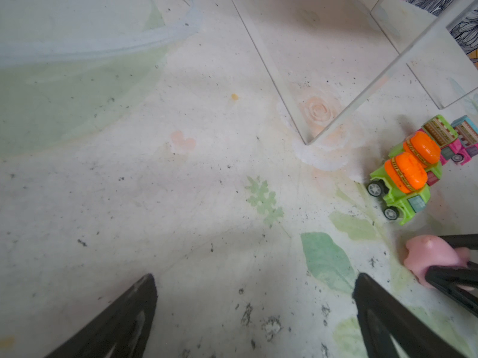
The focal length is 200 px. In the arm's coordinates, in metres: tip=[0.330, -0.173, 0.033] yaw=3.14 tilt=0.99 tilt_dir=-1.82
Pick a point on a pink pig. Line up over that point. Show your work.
Pink pig: at (429, 249)
Spot straight below the gripper: (241, 288)
Offset right in the picture ≈ 0.140 m
Offset up in the picture ≈ 0.022 m
Picture right, in the arm's axes = (cos(yaw), sin(yaw)) = (cos(3.14), sin(3.14)) = (-1.000, 0.002)
Picture up, in the arm's axes = (-sin(yaw), cos(yaw)) = (-0.002, -1.000)
Move = offset right × picture right + offset up × picture up = 0.140 × (-1.000, 0.002) + 0.022 × (-0.002, -1.000) = (-0.140, -0.022) m
Target = tip + move = (0.330, -0.173) + (-0.140, -0.022) = (0.190, -0.195) m
Length of the move = √((-0.140)² + (-0.022)²) = 0.142 m
Lined up before the move (within 0.02 m)? 0.142 ≥ 0.02, so no
